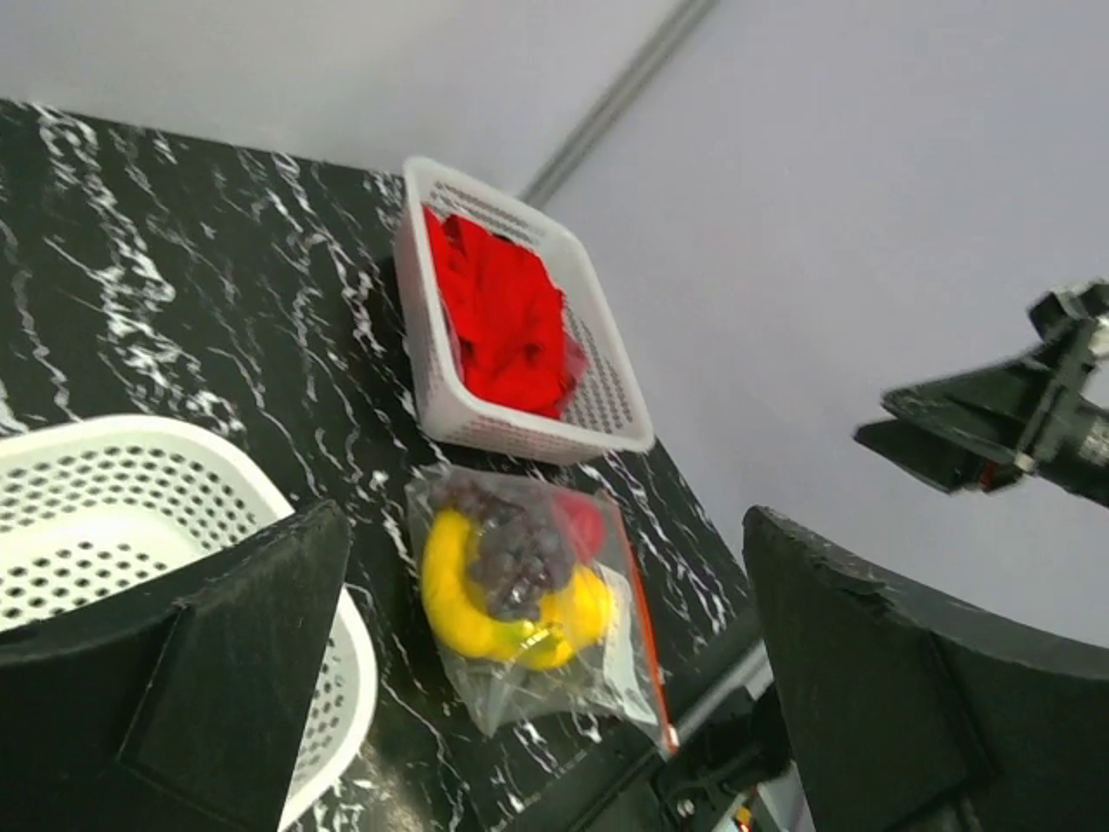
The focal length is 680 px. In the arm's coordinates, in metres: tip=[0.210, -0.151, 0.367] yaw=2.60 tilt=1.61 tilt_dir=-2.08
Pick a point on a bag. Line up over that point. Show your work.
Bag: pixel (529, 576)
Spot straight below the gripper: (133, 826)
Error right in the image ~ 0.190 m
Error up in the image ~ 0.181 m
Image right, in the arm's axes = (cos(yaw), sin(yaw)) = (cos(2.60), sin(2.60)) = (-0.857, 0.516)
Image up, in the arm's axes = (-sin(yaw), cos(yaw)) = (-0.516, -0.857)
Move = error right * image right + error up * image up = 0.190 * (-0.857, 0.516) + 0.181 * (-0.516, -0.857) = (-0.256, -0.057) m
Target = tip + move = (0.210, -0.151) + (-0.256, -0.057) = (-0.046, -0.208) m
Distance to move = sqrt((-0.256)**2 + (-0.057)**2) = 0.262 m
Lined up to begin with (within 0.02 m)? 0.262 >= 0.02, so no
